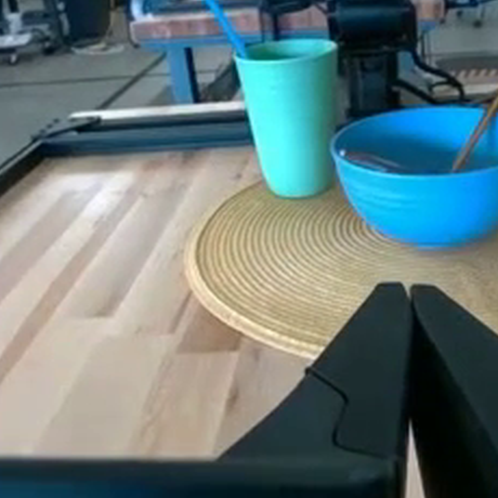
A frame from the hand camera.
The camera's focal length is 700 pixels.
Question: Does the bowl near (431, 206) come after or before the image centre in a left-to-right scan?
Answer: after

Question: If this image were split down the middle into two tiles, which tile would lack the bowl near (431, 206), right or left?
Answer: left

